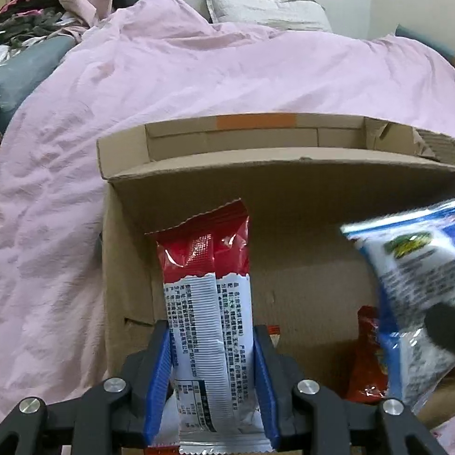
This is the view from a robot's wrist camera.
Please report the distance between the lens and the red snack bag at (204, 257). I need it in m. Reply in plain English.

The estimated depth of the red snack bag at (204, 257) from the camera is 0.111 metres.

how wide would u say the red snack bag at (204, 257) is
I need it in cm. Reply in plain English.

The estimated width of the red snack bag at (204, 257) is 3.2 centimetres.

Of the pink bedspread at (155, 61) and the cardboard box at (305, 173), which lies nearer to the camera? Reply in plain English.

Comparing how far the pink bedspread at (155, 61) and the cardboard box at (305, 173) are from the camera, the nearer is the cardboard box.

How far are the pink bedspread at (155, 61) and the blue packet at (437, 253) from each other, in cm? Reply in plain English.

As the crow flies, the pink bedspread at (155, 61) to the blue packet at (437, 253) is 71.7 centimetres.

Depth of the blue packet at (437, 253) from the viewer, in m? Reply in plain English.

Relative to the camera, the blue packet at (437, 253) sits at a depth of 0.100 metres.

